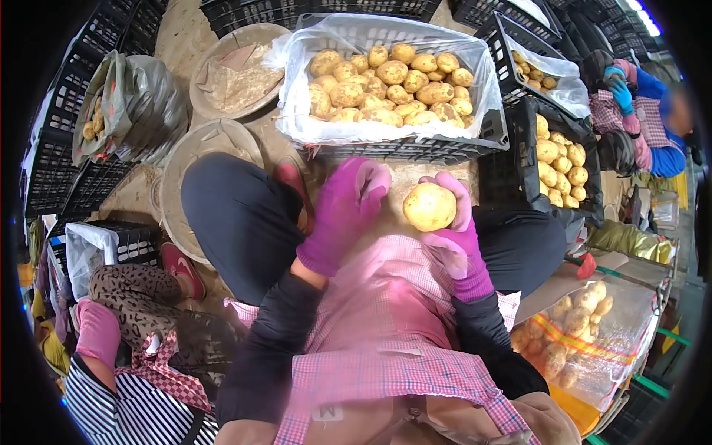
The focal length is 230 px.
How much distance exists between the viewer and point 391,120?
0.440 m

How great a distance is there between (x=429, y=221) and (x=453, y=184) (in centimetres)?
6.0

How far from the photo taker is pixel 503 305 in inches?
13.31

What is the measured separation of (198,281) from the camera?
596 mm

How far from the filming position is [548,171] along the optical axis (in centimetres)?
53.1

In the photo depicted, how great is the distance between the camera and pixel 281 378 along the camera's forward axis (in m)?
0.210

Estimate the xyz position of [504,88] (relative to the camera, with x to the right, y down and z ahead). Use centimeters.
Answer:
(42.7, -41.5, 51.2)

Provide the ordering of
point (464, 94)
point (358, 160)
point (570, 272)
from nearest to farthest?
point (358, 160), point (570, 272), point (464, 94)

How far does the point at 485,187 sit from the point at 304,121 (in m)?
0.639

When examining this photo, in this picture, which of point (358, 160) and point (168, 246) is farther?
point (168, 246)

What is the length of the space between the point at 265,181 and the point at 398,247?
0.875ft

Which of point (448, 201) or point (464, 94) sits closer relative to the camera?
point (448, 201)

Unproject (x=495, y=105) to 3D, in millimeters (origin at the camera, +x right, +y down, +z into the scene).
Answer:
(317, -288, 433)

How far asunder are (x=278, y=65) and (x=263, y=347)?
0.537 metres

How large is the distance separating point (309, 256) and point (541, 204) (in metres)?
0.547

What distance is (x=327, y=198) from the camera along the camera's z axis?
258mm

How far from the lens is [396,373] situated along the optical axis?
0.202m

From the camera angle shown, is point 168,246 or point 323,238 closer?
point 323,238

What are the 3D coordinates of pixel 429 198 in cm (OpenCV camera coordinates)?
(7.4, -2.8, 25.2)

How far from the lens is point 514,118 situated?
1.600ft

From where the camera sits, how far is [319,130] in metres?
0.380

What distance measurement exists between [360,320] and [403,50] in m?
0.627

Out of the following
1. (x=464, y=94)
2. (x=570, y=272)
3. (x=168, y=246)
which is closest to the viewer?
(x=570, y=272)
